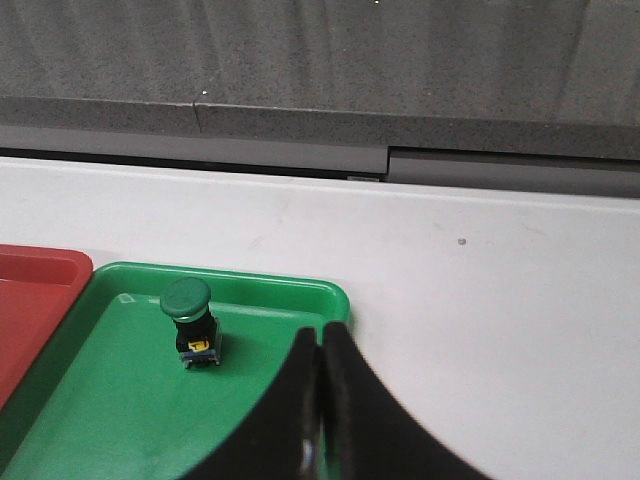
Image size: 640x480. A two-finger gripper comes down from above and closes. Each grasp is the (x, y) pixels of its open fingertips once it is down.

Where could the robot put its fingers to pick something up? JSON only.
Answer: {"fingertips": [[155, 333], [229, 306]]}

